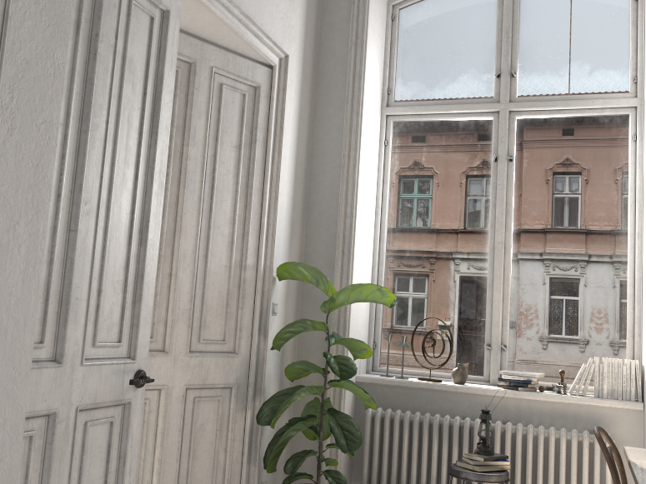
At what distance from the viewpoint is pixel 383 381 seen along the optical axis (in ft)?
16.3

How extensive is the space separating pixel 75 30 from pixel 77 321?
1.12 m

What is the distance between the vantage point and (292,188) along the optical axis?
4.84m

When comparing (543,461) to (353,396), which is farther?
(353,396)

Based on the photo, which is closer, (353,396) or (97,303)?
(97,303)

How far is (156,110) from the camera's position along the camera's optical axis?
3322 millimetres

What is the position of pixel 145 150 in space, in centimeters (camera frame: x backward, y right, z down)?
(-327, -79, -41)

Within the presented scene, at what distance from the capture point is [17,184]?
8.11ft

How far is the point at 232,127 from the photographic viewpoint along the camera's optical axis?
168 inches

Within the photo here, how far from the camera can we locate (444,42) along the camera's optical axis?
544 cm

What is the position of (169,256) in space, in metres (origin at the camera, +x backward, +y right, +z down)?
(-3.93, -0.82, 0.08)

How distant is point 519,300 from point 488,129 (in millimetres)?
1221

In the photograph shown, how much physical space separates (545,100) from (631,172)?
75 centimetres

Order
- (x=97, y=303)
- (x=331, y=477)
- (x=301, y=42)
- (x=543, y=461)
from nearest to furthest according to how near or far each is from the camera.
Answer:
(x=97, y=303) < (x=331, y=477) < (x=543, y=461) < (x=301, y=42)

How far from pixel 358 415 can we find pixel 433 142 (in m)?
2.01

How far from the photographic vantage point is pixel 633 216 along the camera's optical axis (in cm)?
487

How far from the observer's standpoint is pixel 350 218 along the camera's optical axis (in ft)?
16.3

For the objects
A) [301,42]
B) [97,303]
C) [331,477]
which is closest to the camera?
[97,303]

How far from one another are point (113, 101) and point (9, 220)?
31.6 inches

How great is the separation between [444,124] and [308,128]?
1.02 meters

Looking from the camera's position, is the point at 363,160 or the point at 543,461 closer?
the point at 543,461

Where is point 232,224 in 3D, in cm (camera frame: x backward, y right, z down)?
(-426, -53, -10)

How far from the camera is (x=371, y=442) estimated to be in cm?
494
